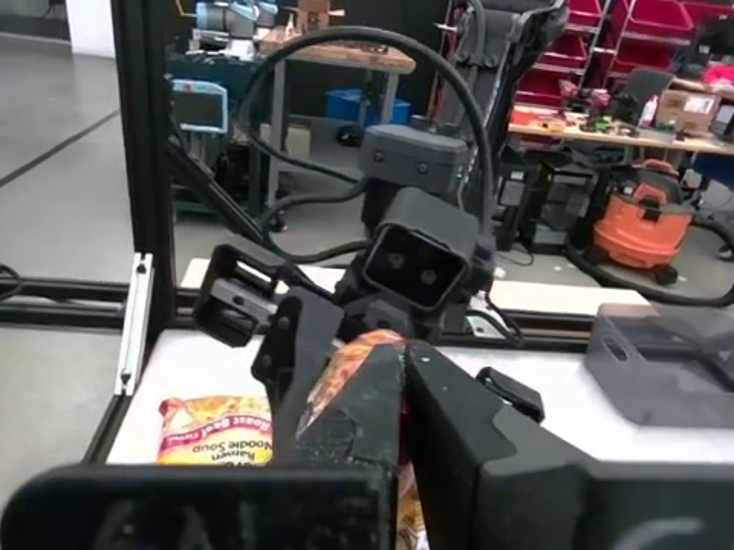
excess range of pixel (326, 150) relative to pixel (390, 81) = 65 cm
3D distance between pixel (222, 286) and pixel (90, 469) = 22 cm
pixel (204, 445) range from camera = 41 cm
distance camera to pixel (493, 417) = 7 cm
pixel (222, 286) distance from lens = 25 cm
